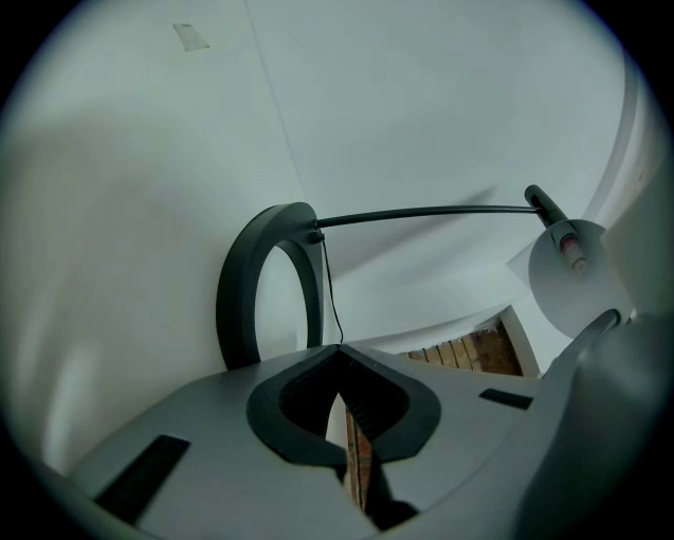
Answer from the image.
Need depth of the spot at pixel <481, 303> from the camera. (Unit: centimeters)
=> About 38.3cm.
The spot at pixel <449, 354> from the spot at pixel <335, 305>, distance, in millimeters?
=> About 453mm.
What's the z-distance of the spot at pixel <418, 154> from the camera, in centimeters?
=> About 20.2cm.
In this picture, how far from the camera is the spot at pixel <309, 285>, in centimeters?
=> About 17.4cm.
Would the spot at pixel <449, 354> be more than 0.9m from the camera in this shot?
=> No.
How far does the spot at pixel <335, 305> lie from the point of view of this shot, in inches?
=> About 18.0in.
